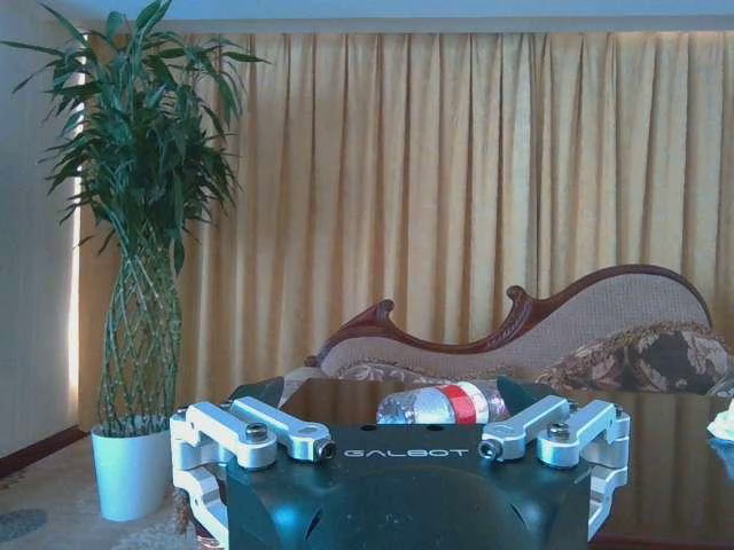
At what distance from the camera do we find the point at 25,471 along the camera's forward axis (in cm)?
214.4

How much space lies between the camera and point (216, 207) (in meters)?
2.502

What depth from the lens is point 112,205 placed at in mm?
1772

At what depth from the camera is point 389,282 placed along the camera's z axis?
245.6cm

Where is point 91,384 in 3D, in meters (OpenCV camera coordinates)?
(-1.564, 0.584, 2.516)

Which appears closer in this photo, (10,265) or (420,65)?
(10,265)

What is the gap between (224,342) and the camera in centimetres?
250.0

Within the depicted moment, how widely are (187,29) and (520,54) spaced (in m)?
1.805

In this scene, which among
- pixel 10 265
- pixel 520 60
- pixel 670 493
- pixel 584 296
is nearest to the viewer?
pixel 670 493

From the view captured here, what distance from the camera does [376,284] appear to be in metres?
2.462

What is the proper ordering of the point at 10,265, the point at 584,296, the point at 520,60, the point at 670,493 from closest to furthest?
the point at 670,493
the point at 584,296
the point at 10,265
the point at 520,60

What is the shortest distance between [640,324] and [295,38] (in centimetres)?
221.5

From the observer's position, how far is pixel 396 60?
2444mm

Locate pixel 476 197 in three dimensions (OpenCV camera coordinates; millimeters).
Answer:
(571, -444, 2400)

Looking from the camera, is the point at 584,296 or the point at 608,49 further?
the point at 608,49

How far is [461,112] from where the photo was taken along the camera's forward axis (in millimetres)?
2422

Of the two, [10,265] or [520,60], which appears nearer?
[10,265]

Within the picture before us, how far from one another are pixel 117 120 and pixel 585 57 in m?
2.314

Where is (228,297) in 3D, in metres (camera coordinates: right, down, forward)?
(-0.779, 0.091, 2.498)

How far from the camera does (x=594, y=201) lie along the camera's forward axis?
2.406 meters

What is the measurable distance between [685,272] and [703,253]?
158mm

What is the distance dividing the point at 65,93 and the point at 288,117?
1054 millimetres

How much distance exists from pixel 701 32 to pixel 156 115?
8.981 ft
